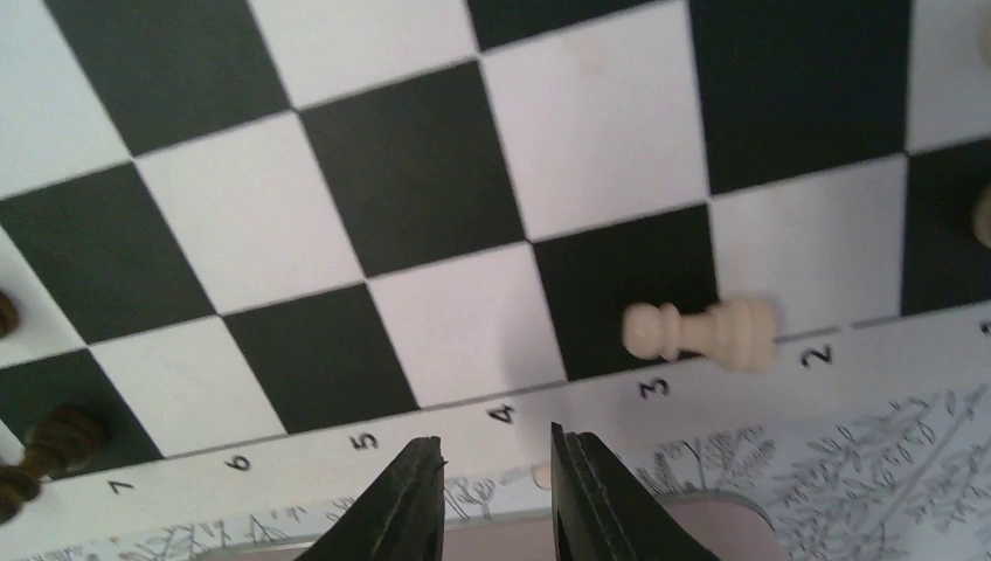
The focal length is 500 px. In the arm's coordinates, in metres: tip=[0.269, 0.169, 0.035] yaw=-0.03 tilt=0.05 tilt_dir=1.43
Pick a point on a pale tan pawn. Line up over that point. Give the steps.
Pale tan pawn: at (727, 333)
Where the gripper would land: (508, 382)
Error right in the picture ≈ 0.047 m
Error up in the picture ≈ 0.016 m
Picture right, in the arm's axes = (cos(yaw), sin(yaw)) = (cos(-0.03), sin(-0.03)) = (1.000, -0.030)
Picture up, in the arm's axes = (-sin(yaw), cos(yaw)) = (0.030, 1.000)
Move = error right × picture right + error up × picture up = 0.047 × (1.000, -0.030) + 0.016 × (0.030, 1.000) = (0.047, 0.015) m
Target = tip + move = (0.269, 0.169) + (0.047, 0.015) = (0.316, 0.184) m
Distance to move = √(0.047² + 0.015²) = 0.049 m
Lined up before the move (within 0.02 m)? 0.049 ≥ 0.02, so no
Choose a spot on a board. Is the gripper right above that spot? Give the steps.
Board: at (352, 201)
Where the gripper would land: (508, 382)
Error right in the picture ≈ -0.031 m
Error up in the picture ≈ 0.044 m
Picture right, in the arm's axes = (cos(yaw), sin(yaw)) = (cos(-0.03), sin(-0.03)) = (1.000, -0.030)
Picture up, in the arm's axes = (-sin(yaw), cos(yaw)) = (0.030, 1.000)
Move = error right × picture right + error up × picture up = -0.031 × (1.000, -0.030) + 0.044 × (0.030, 1.000) = (-0.030, 0.045) m
Target = tip + move = (0.269, 0.169) + (-0.030, 0.045) = (0.239, 0.214) m
Distance to move = √((-0.030)² + 0.045²) = 0.054 m
Lined up (within 0.02 m)? 0.054 ≥ 0.02, so no
